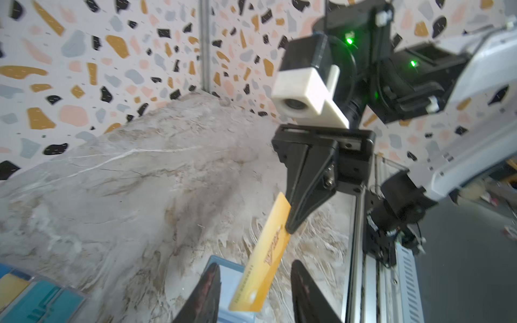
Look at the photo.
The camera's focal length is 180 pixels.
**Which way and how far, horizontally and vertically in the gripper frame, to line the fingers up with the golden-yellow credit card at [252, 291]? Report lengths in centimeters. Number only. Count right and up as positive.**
(-0.1, -5.1)

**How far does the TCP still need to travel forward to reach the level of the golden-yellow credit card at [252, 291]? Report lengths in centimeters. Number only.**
2.4

